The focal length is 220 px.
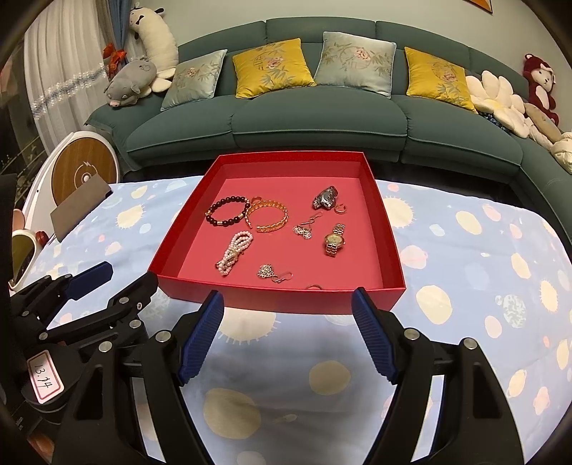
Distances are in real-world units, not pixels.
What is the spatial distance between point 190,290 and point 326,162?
0.886ft

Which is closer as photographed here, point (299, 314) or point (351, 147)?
point (299, 314)

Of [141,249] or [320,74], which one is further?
[320,74]

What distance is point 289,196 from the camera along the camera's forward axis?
1.069 ft

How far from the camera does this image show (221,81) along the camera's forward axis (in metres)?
1.086

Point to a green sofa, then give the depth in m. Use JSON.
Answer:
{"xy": [322, 118], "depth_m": 0.731}

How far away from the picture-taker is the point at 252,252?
0.258 meters

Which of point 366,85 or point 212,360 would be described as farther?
point 366,85

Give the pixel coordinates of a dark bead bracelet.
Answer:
(226, 213)

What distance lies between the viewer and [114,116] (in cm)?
85.1

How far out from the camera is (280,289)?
16.7cm

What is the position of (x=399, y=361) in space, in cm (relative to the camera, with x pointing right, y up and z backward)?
(4.0, -4.5, -6.0)

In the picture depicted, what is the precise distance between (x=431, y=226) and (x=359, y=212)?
108 millimetres

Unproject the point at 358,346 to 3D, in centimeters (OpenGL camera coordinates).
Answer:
(6.4, -10.1, -17.0)

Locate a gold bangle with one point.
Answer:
(270, 216)

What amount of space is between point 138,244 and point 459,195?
543mm

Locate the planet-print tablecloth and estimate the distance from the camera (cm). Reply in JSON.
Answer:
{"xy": [464, 250], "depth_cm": 22.1}

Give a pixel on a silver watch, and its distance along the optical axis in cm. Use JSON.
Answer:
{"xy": [325, 197], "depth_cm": 29.9}

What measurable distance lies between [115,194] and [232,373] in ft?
1.652

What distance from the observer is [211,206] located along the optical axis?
1.042 feet

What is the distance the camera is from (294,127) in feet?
2.490

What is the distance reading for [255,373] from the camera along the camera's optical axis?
0.161 metres

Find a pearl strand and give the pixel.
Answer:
(233, 251)
